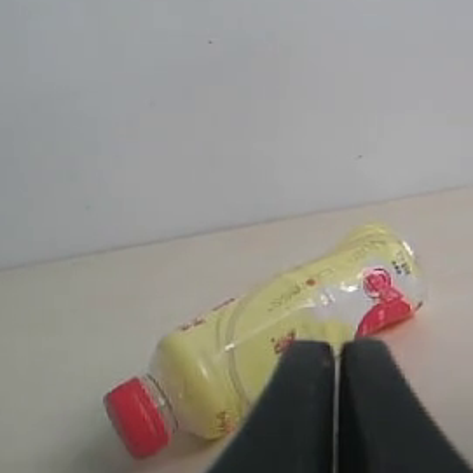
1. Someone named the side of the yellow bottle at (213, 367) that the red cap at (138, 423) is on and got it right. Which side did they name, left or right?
left
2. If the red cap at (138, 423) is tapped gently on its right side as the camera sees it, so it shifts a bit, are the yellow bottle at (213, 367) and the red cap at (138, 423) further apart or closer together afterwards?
further apart
